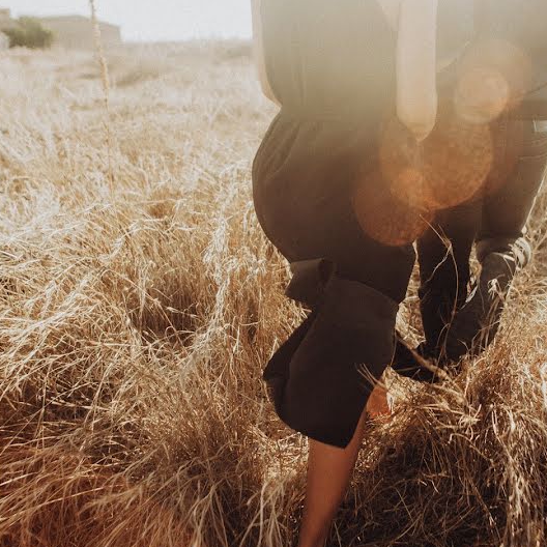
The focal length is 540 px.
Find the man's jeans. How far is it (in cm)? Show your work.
Pixel: (490, 238)
Edge pixels: (434, 356), (531, 120)
Apparent span = sqrt((531 - 434)**2 + (356 - 120)**2) = 255 px
True span ~ 70.0 cm
Distance = focal length * true span / apparent span = 540 * 70.0 / 255 = 148.2 cm
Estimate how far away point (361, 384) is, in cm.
109.6
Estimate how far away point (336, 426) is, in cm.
109.0
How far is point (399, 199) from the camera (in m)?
1.057
